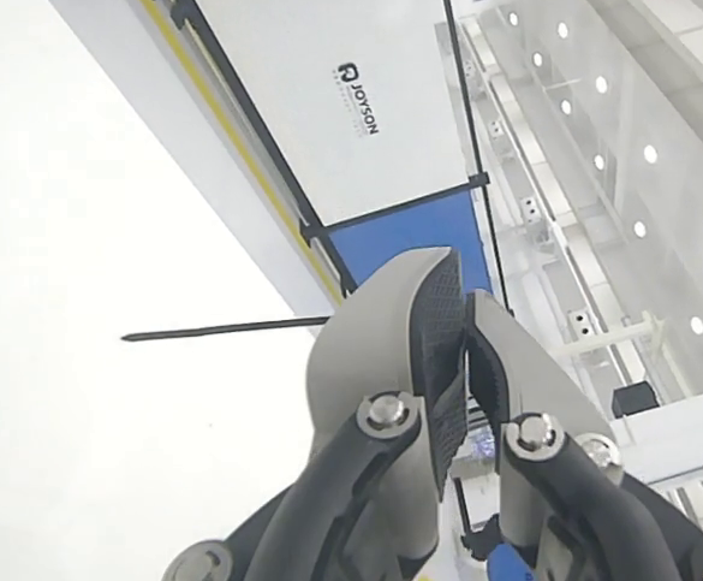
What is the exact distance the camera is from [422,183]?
2.547 metres

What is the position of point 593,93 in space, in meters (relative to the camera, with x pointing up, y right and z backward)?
(2.012, 2.441, -5.206)

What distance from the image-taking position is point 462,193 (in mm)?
2577

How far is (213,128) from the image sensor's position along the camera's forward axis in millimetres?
2211

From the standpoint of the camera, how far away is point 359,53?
215.3 cm

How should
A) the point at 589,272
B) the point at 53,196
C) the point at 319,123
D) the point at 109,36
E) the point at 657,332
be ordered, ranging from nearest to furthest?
1. the point at 53,196
2. the point at 109,36
3. the point at 319,123
4. the point at 657,332
5. the point at 589,272

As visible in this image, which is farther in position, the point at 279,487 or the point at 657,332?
the point at 657,332

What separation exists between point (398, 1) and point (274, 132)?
28.85 inches

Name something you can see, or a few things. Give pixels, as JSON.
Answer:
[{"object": "black zip tie", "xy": [218, 330]}]

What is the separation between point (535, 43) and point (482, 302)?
23.076 ft

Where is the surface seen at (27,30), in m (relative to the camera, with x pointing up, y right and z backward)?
(0.159, -0.194, -0.377)

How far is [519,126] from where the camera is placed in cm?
591.4

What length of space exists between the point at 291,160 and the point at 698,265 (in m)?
3.474

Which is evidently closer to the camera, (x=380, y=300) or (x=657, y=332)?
(x=380, y=300)

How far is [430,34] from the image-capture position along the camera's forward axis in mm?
2108

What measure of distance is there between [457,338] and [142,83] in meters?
1.987

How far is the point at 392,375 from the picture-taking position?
10.7 cm

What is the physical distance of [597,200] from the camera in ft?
18.198
